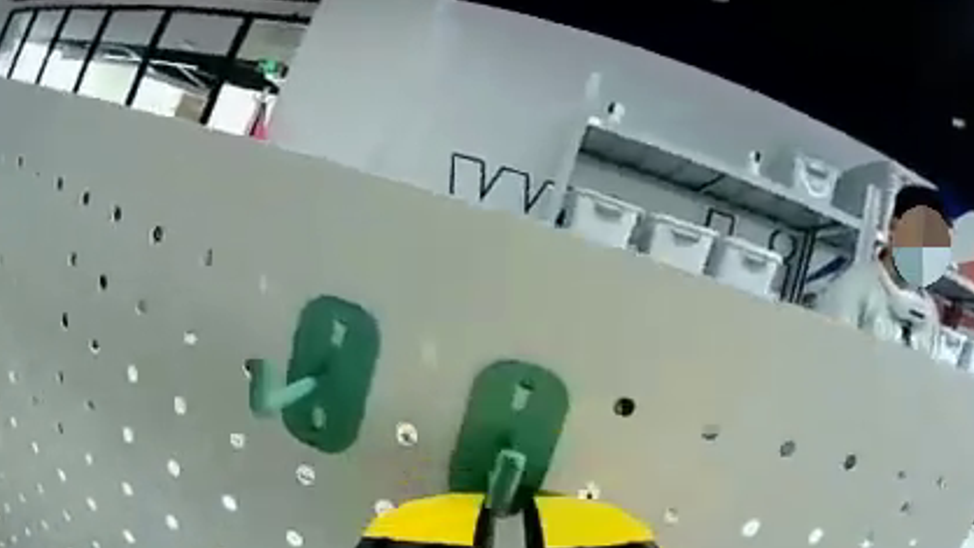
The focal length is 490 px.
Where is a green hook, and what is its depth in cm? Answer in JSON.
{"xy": [509, 430], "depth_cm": 12.0}
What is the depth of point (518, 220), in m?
0.123
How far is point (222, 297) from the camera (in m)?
0.131
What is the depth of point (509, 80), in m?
2.638
